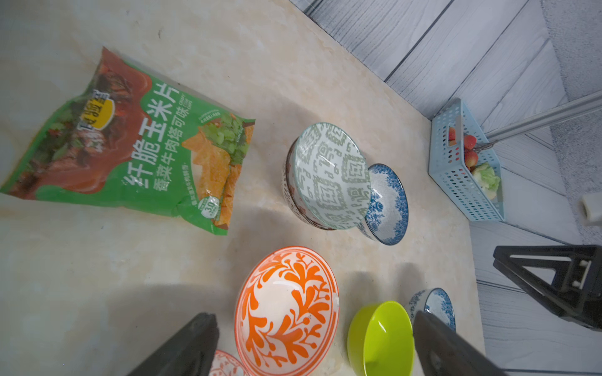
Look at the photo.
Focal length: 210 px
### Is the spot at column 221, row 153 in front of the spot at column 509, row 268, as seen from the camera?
Yes

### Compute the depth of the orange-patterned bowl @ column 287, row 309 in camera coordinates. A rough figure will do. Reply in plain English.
It's about 24 cm away.

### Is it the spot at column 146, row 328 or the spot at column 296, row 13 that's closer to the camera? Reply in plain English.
I'd say the spot at column 146, row 328.

